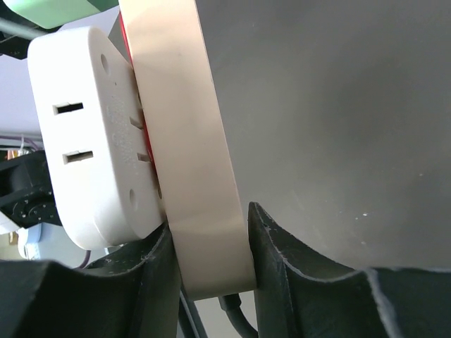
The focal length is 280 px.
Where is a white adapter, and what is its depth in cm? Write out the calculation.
Pixel: (88, 134)
Opposite edges: (71, 28), (117, 244)
Span in pixels = √((117 - 71)² + (244 - 28)²) = 221 px
True span ≈ 6.8 cm
Distance = focal length × true span / span in pixels = 280 × 6.8 / 221 = 8.6 cm
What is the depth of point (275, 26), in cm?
25.4
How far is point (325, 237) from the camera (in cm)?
22.3
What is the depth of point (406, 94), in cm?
18.6
